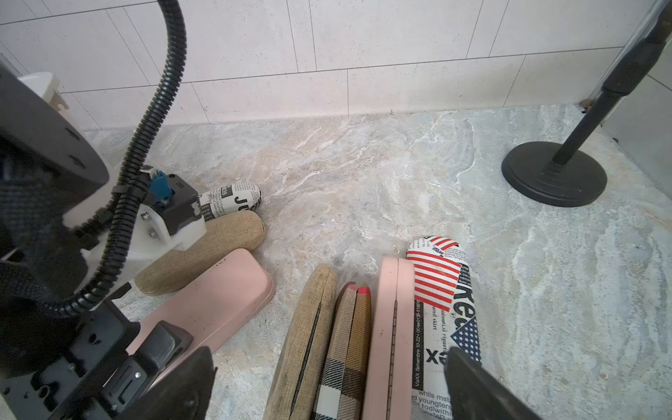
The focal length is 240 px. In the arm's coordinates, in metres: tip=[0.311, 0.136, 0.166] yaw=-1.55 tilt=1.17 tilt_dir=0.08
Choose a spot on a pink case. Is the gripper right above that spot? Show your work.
Pink case: at (220, 301)
Going straight down, the gripper lands at: (344, 393)
Error right in the image ≈ -0.132 m
Error up in the image ≈ 0.082 m
Image right, in the arm's axes = (cos(yaw), sin(yaw)) = (cos(-1.55), sin(-1.55)) = (0.021, -1.000)
Image up, in the arm's axes = (-sin(yaw), cos(yaw)) = (1.000, 0.021)
Move = error right · image right + error up · image up = -0.132 · (0.021, -1.000) + 0.082 · (1.000, 0.021) = (0.079, 0.134) m
New position = tip + move = (0.311, 0.136) + (0.079, 0.134) = (0.390, 0.270) m
Distance to move = √(0.079² + 0.134²) = 0.156 m
Lined up (within 0.02 m)? 0.156 ≥ 0.02, so no
